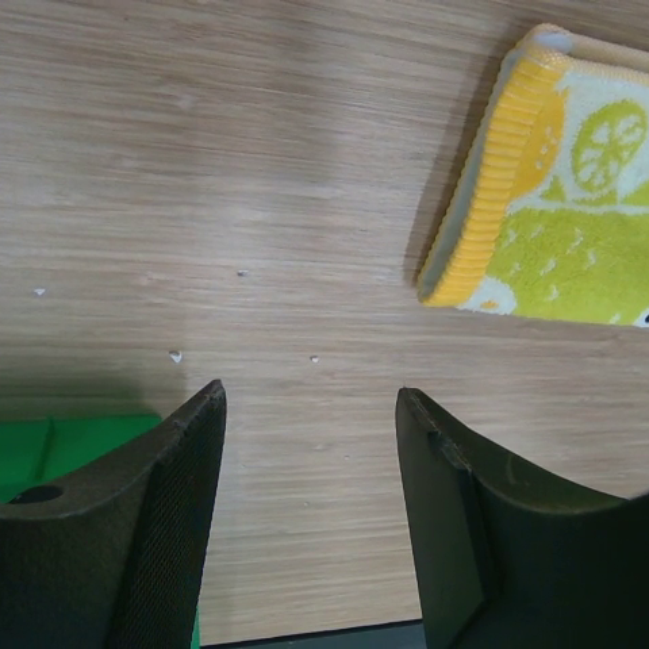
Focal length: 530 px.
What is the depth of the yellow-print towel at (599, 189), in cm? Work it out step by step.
Real size: about 12.1 cm
Opposite edges: (587, 320), (613, 44)
Apparent size = sqrt((613 - 587)^2 + (320 - 44)^2) = 277 px
Depth = focal length * real size / apparent size = 530 * 12.1 / 277 = 23.2 cm
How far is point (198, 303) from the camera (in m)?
0.23
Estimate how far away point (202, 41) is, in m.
0.18
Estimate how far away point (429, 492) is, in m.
0.10
